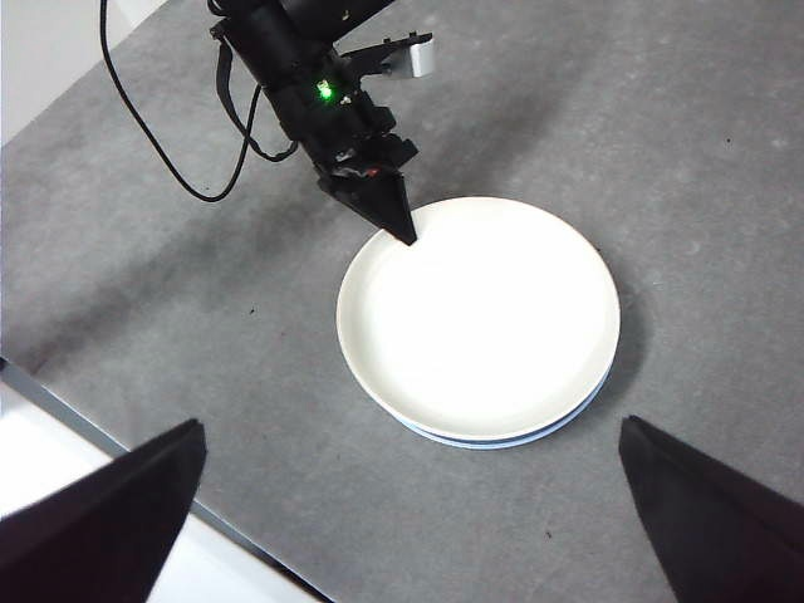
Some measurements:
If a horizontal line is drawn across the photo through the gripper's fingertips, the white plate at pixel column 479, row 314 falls above it.
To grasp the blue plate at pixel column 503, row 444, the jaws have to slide right.
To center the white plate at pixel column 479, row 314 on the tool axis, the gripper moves 5.3 cm to the right and 10.2 cm down.
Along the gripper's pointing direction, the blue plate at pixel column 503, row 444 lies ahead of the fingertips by 22.7 cm.
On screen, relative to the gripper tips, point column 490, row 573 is lower.
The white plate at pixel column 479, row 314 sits 33.3 cm from the gripper's fingertips.
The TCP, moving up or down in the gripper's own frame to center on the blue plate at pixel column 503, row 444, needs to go 16.4 cm down.
